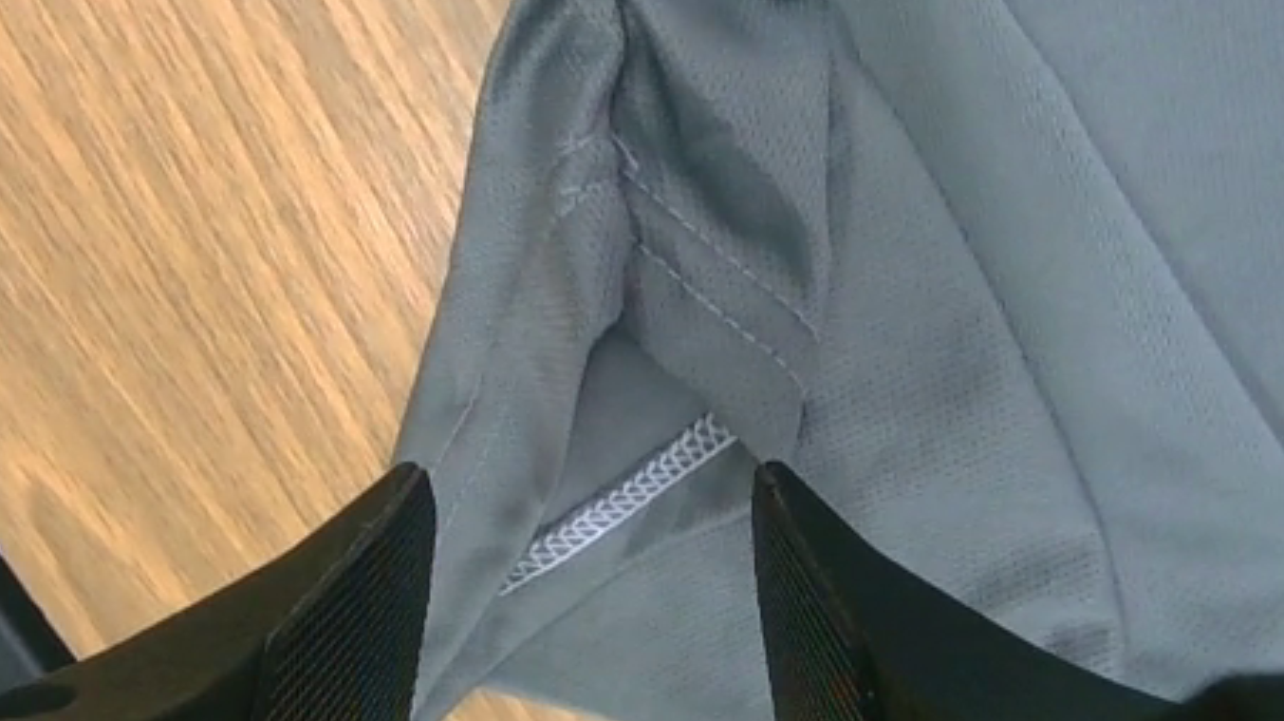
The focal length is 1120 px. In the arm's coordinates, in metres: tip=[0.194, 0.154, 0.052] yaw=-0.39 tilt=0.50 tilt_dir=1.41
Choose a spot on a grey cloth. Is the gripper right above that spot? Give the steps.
Grey cloth: pixel (1006, 112)
Going straight down, the gripper lands at: (617, 385)
Offset right in the image ≈ 0.056 m
Offset up in the image ≈ 0.045 m
Image right, in the arm's axes = (cos(yaw), sin(yaw)) = (cos(-0.39), sin(-0.39)) = (0.925, -0.380)
Image up, in the arm's axes = (-sin(yaw), cos(yaw)) = (0.380, 0.925)
Move = offset right × image right + offset up × image up = 0.056 × (0.925, -0.380) + 0.045 × (0.380, 0.925) = (0.069, 0.020) m
Goal = tip + move = (0.194, 0.154) + (0.069, 0.020) = (0.263, 0.174) m
Length of the move = √(0.069² + 0.020²) = 0.072 m
Lined up (within 0.02 m)? 0.072 ≥ 0.02, so no
